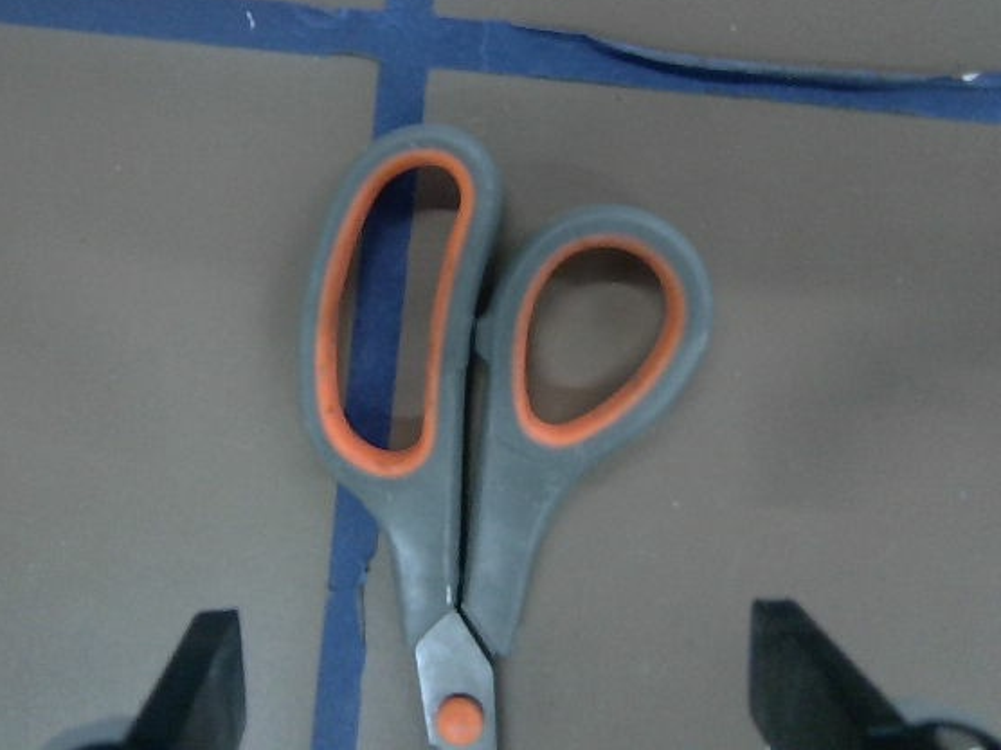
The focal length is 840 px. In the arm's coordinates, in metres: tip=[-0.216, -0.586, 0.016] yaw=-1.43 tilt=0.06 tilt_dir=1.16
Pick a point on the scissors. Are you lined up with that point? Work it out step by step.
Scissors: at (463, 589)
Going straight down, the gripper lands at: (489, 602)
Gap right in the picture ~ -0.006 m
Gap up in the picture ~ 0.002 m
Picture right, in the arm's axes = (cos(yaw), sin(yaw)) = (cos(-1.43), sin(-1.43)) = (0.140, -0.990)
Picture up, in the arm's axes = (-sin(yaw), cos(yaw)) = (0.990, 0.140)
Move = gap right * picture right + gap up * picture up = -0.006 * (0.140, -0.990) + 0.002 * (0.990, 0.140) = (0.001, 0.006) m
Goal = tip + move = (-0.216, -0.586) + (0.001, 0.006) = (-0.215, -0.580) m
Length of the move = sqrt(0.001**2 + 0.006**2) = 0.006 m
Lined up (within 0.02 m)? 0.006 < 0.02, so yes
